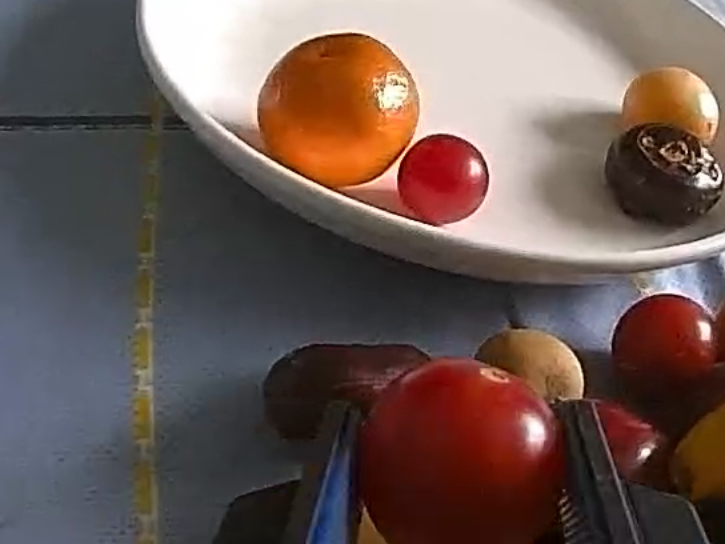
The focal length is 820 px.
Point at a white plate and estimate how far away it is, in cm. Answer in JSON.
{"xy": [193, 6], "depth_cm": 28.8}
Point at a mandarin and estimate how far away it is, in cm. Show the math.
Position in the image: (340, 110)
Edge pixels: (275, 66), (405, 152)
Size in pixels = sqrt((405 - 275)**2 + (152 - 66)**2) = 156 px
Actual size ~ 4.6 cm
Distance = focal length * actual size / size in pixels = 820 * 4.6 / 156 = 24.2 cm
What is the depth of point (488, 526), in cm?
10.8
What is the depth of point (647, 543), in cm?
8.8
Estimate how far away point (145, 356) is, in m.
0.200
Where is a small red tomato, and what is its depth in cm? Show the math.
Position in the image: (443, 179)
Edge pixels: (396, 180), (489, 180)
Size in pixels = 489 - 396 = 93 px
Actual size ~ 2.8 cm
Distance = focal length * actual size / size in pixels = 820 * 2.8 / 93 = 24.7 cm
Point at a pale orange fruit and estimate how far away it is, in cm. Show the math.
Position in the image: (669, 106)
Edge pixels: (624, 93), (718, 108)
Size in pixels = sqrt((718 - 624)**2 + (108 - 93)**2) = 95 px
Actual size ~ 3.7 cm
Distance = focal length * actual size / size in pixels = 820 * 3.7 / 95 = 31.9 cm
